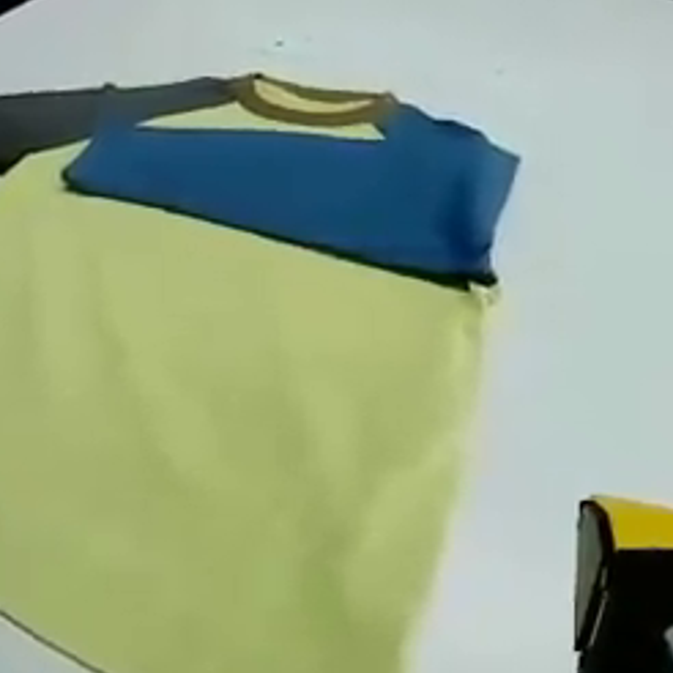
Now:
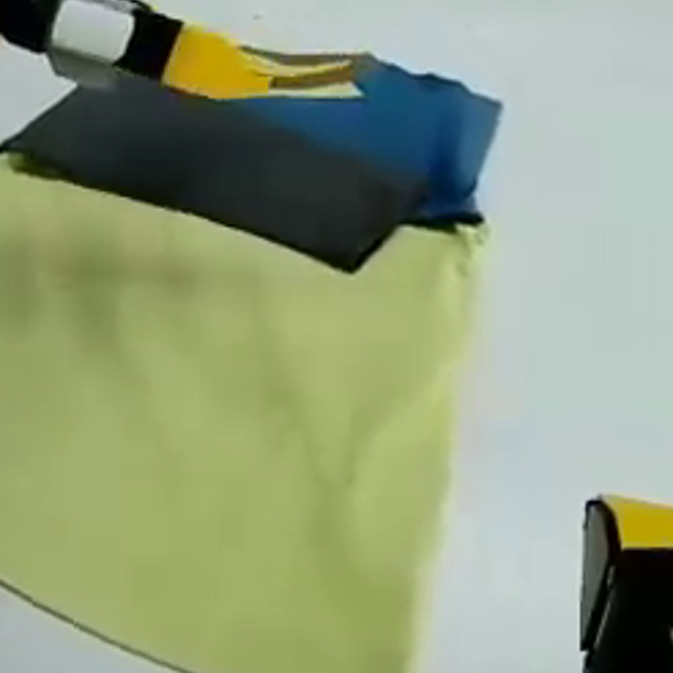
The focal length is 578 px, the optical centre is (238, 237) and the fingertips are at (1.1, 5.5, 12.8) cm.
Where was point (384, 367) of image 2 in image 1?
[388, 423]
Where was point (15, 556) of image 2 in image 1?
[6, 576]
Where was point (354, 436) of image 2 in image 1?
[353, 487]
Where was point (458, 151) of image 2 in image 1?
[475, 206]
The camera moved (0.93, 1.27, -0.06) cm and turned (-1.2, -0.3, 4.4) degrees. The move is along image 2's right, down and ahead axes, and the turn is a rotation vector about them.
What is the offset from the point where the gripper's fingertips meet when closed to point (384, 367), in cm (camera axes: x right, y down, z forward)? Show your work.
Match in image 1: (388, 423)
Lens distortion: too large to triangulate
Depth ≈ 23.7 cm
Right of the camera ≈ 6.2 cm
Down from the camera ≈ 5.6 cm
Offset = (right, down, depth) − fingertips = (6.2, 5.6, 23.7) − (1.1, 5.5, 12.8) = (5.1, 0.1, 10.9) cm
Between the fingers? no
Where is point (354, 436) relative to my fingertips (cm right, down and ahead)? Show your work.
Match in image 1: (353, 487)
Lens distortion: too large to triangulate
Depth ≈ 21.6 cm
Right of the camera ≈ 4.6 cm
Down from the camera ≈ 7.9 cm
Offset = (right, down, depth) − fingertips = (4.6, 7.9, 21.6) − (1.1, 5.5, 12.8) = (3.5, 2.4, 8.8) cm
Between the fingers? no
